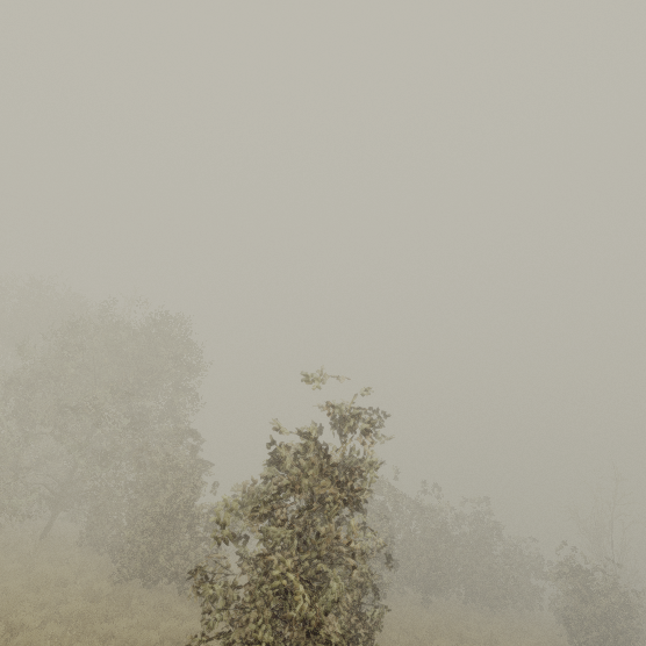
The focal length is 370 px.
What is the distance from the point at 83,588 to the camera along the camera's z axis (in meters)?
12.1

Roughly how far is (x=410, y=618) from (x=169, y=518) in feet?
38.5

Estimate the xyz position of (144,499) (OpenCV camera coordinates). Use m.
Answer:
(-7.87, 7.83, 16.26)

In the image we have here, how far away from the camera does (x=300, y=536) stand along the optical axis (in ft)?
18.1

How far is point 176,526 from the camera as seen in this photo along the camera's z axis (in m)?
13.8

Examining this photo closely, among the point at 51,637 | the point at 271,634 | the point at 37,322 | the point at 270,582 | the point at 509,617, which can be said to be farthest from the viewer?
the point at 37,322

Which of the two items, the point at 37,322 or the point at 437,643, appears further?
the point at 37,322

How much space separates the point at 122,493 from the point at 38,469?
5.92m

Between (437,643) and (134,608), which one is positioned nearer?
(134,608)

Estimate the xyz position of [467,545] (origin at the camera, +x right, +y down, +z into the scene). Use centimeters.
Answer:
(1003, 1563, 2621)

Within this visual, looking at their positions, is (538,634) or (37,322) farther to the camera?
(37,322)

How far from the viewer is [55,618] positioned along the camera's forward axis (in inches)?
382

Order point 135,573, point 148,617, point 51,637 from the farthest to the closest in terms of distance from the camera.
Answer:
point 135,573, point 148,617, point 51,637

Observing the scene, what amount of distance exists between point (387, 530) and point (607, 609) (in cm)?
1270

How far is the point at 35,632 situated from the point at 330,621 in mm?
6622

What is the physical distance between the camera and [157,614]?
10793mm

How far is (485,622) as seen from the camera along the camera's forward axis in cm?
2103

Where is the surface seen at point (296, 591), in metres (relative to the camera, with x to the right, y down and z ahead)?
(-0.33, 3.33, 4.58)

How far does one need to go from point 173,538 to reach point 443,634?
12126 millimetres

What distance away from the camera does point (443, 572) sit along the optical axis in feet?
82.1

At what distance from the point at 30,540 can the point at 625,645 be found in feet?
96.3

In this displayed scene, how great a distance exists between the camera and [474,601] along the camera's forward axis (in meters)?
25.5

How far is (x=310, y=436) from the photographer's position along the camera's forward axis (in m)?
5.57
